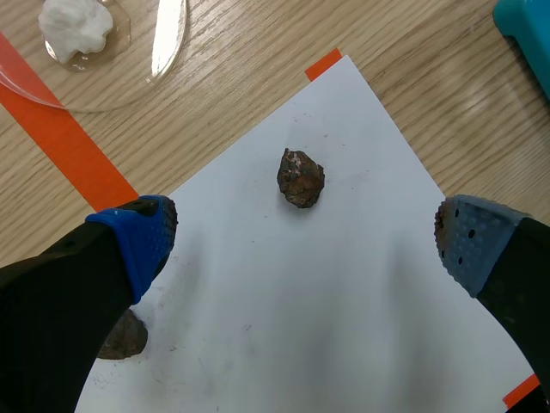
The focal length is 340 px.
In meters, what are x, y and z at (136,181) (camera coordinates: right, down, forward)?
(-0.064, -0.014, 0.153)

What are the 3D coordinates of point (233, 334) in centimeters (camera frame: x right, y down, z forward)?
(-2.2, 6.0, 16.5)

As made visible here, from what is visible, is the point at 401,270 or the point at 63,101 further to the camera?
the point at 401,270

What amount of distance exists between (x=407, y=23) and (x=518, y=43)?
0.058 m

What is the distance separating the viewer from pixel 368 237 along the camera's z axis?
0.550 ft

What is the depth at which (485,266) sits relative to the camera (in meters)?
0.088

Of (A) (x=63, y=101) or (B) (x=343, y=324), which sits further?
(B) (x=343, y=324)

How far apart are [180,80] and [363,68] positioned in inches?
3.33

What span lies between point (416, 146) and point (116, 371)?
0.596 ft

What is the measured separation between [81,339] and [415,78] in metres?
0.169

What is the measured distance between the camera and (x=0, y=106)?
144 mm

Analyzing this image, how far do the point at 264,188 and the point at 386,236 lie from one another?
0.065 m

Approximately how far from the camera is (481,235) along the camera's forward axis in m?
0.088

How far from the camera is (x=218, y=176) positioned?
157 mm

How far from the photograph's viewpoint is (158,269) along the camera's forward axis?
0.104 m

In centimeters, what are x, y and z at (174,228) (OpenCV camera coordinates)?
(-3.4, 0.5, 11.0)

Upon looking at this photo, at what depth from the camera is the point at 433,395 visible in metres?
0.181

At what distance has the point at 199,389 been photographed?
166 millimetres

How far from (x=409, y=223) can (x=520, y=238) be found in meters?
0.094

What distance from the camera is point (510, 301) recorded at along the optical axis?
8.2 cm
